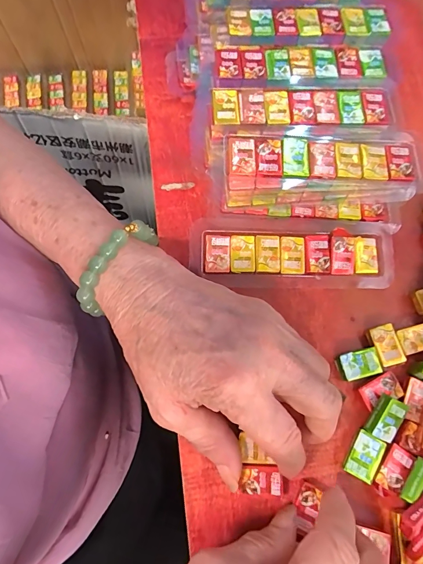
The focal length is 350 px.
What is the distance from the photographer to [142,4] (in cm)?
30.6

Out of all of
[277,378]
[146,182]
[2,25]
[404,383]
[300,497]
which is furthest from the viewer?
[2,25]

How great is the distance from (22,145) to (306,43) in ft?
0.699

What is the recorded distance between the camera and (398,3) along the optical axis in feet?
1.106

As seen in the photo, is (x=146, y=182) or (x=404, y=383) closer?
(x=404, y=383)

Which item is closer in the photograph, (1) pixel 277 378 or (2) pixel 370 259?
(1) pixel 277 378

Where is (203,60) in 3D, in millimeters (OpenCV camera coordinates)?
(-6, -167, 263)

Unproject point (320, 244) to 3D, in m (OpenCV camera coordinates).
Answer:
(0.074, -0.026, 0.238)

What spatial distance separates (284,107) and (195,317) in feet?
0.502

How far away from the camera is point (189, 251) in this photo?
0.243 meters

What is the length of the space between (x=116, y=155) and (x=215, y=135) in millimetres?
203

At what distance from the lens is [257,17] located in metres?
0.253

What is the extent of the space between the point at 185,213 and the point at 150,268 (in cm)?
6.9

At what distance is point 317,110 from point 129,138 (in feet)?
0.691

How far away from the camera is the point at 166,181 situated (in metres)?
0.257

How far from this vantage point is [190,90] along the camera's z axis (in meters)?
0.274

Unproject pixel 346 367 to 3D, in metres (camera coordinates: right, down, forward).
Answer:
(0.085, 0.054, 0.219)

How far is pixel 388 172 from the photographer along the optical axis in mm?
220

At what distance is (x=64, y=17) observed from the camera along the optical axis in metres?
0.579

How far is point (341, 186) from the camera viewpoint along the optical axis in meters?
0.229

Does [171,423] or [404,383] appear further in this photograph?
[404,383]

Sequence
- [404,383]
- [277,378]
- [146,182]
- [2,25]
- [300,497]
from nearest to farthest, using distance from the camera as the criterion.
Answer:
[277,378] → [300,497] → [404,383] → [146,182] → [2,25]

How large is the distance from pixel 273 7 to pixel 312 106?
0.087 m
